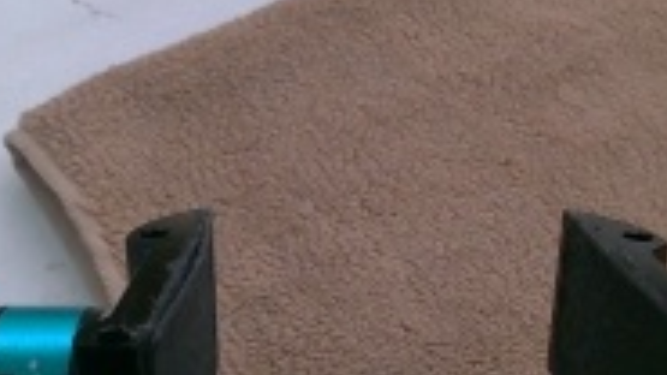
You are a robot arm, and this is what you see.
### What's the depth of the spot at pixel (290, 250) in this frame? A rough figure will do.
8 inches

### Need to know if the spot at pixel (106, 297) is further from the camera than the spot at pixel (567, 131). Return a boolean.
False

### Which object, the spot at pixel (88, 290) or the spot at pixel (502, 160), has more distance to the camera?
The spot at pixel (502, 160)

### The spot at pixel (589, 146) — depth? A rough figure will do.
9 inches

### What's the distance from my viewpoint to the spot at pixel (524, 192)? A rough figure will do.
9 inches

### Judging from the image, how far is the spot at pixel (290, 250) from the spot at pixel (524, 192)? A rough figure will do.
3 inches

